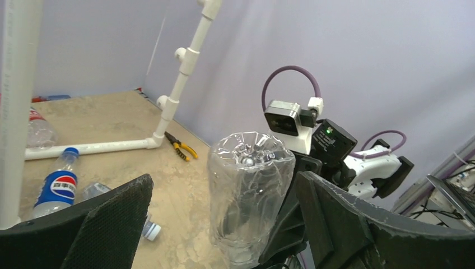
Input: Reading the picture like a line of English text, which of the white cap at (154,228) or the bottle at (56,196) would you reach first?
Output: the bottle
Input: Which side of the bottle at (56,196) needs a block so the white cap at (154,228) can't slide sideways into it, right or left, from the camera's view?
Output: right
